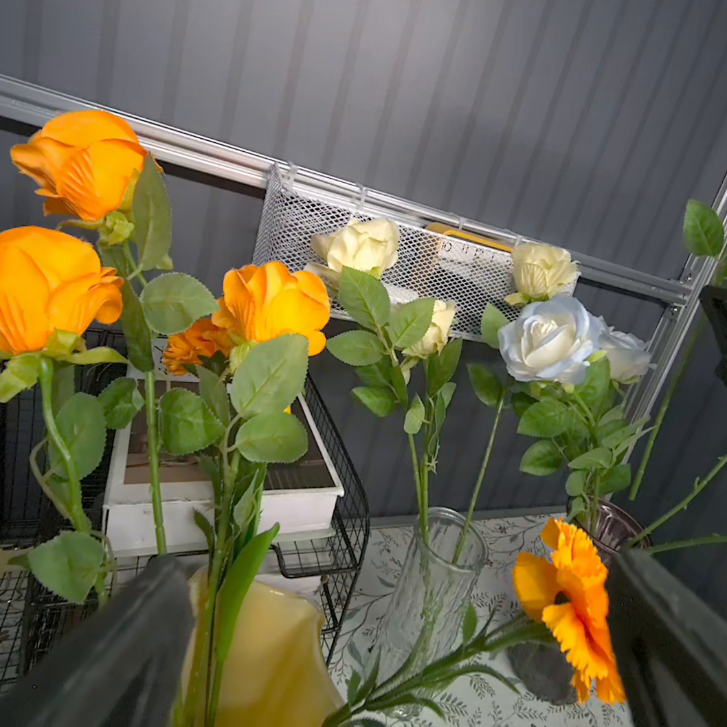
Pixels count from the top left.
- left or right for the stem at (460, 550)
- right
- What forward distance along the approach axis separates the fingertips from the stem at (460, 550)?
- 0.261 m
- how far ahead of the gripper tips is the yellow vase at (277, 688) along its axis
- 0.104 m
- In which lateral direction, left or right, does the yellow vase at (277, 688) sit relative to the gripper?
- left
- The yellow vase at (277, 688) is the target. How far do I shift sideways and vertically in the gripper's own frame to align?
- 0.076 m to the left and 0.253 m down
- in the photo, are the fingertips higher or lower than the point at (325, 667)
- higher
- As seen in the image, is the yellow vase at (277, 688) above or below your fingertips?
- below
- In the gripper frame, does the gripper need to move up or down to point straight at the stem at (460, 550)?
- down
